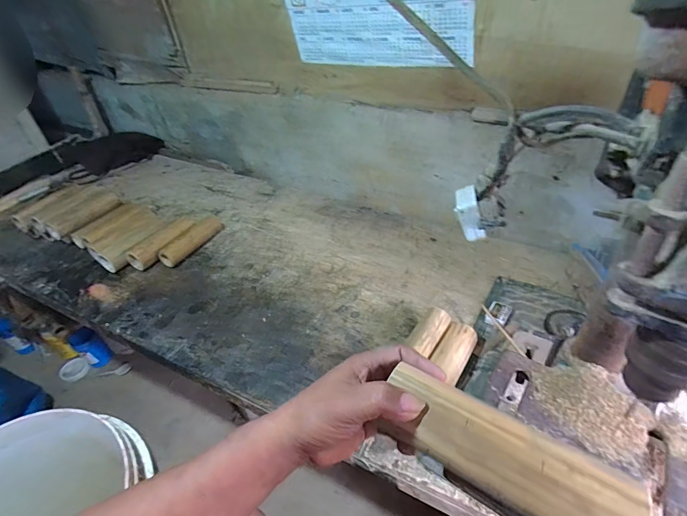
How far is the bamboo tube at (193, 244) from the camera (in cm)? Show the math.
Endpoints: (162, 263), (219, 219)
True span ~ 18.8 cm
Span in the image = sqrt((219 - 162)**2 + (263 - 219)**2) = 72 px
Focal length ~ 370 px
Distance from the camera = focal length * true span / span in the image = 370 * 18.8 / 72 = 96.6 cm
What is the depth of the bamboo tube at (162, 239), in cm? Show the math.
Endpoints: (131, 265), (190, 218)
True span ~ 19.5 cm
Span in the image = sqrt((190 - 131)**2 + (265 - 218)**2) = 75 px
Distance from the camera = focal length * true span / span in the image = 370 * 19.5 / 75 = 96.2 cm
